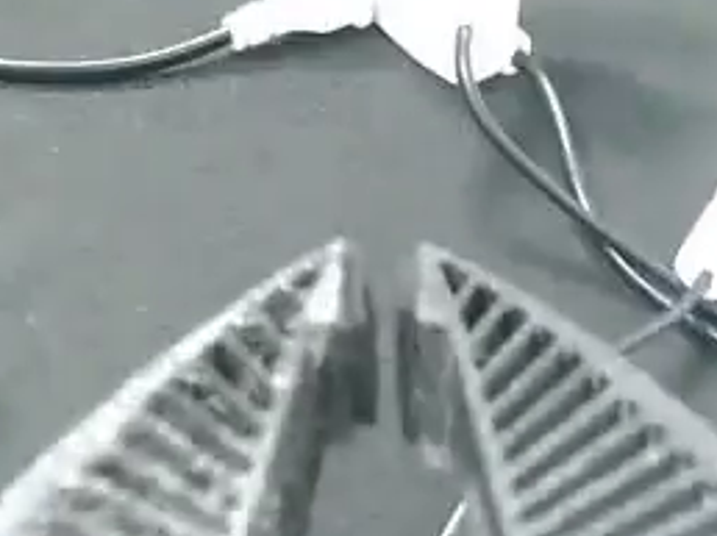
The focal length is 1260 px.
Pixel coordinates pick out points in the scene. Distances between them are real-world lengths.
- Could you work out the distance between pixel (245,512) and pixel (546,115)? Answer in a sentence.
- Measured in 3D, the distance from pixel (245,512) to pixel (546,115) is 22.8 centimeters.
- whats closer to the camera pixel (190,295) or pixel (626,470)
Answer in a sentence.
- Checking pixel (190,295) against pixel (626,470), the one with less depth is pixel (626,470).
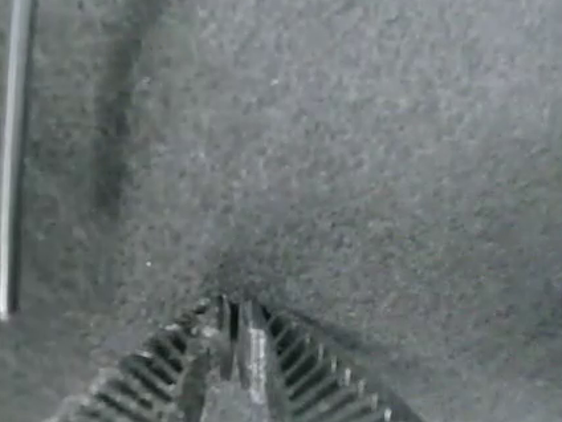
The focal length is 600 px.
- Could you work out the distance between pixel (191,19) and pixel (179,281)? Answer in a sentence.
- Measured in 3D, the distance from pixel (191,19) to pixel (179,281) is 4.8 centimeters.
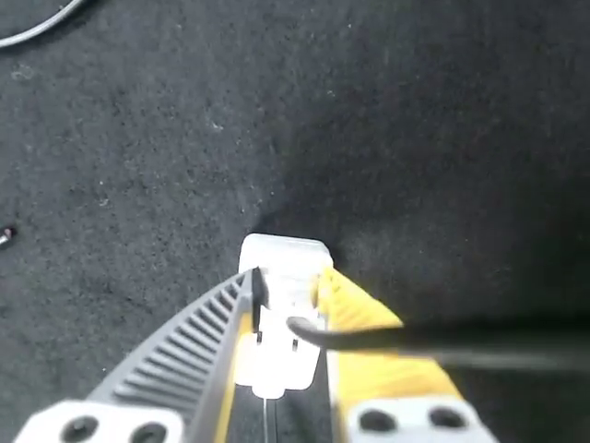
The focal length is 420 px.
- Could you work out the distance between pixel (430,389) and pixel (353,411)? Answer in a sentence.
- Measured in 3D, the distance from pixel (430,389) to pixel (353,411) is 1.8 centimeters.
